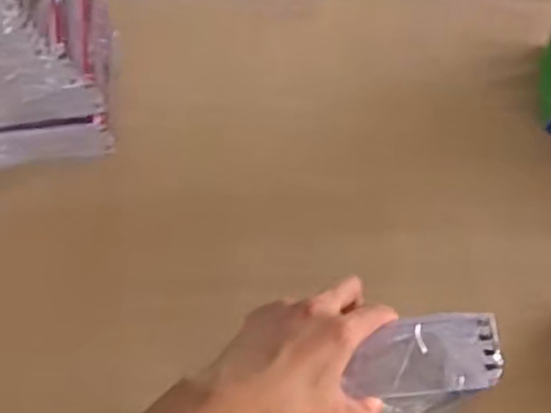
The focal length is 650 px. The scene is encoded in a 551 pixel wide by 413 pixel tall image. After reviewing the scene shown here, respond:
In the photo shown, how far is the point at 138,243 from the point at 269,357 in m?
0.41

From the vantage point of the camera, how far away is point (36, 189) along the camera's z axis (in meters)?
0.74

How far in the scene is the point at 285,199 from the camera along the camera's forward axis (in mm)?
821

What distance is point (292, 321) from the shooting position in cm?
40.0

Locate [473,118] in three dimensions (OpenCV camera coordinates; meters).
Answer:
(0.272, -0.122, 0.875)

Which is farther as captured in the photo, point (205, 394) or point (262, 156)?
point (262, 156)

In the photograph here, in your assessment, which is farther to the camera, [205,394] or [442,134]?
[442,134]

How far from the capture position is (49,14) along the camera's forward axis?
0.70 m

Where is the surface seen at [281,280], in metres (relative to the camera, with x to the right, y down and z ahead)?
(0.008, 0.086, 0.754)

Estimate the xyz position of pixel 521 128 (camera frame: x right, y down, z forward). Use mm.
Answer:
(333, -107, 851)

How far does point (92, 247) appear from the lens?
29.26 inches

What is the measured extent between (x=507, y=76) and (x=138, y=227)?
541mm

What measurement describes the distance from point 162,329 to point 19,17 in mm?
346

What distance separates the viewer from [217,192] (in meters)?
0.81

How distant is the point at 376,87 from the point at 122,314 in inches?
17.78

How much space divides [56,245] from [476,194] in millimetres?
494

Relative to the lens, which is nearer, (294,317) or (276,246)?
(294,317)

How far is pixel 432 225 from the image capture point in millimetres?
794

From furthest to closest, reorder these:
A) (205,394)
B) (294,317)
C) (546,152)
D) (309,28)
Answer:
(309,28) → (546,152) → (294,317) → (205,394)

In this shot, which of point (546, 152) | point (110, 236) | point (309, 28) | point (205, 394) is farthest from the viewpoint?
point (309, 28)

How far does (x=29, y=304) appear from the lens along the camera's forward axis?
716mm

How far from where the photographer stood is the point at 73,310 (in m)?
0.73

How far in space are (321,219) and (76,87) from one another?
308 mm
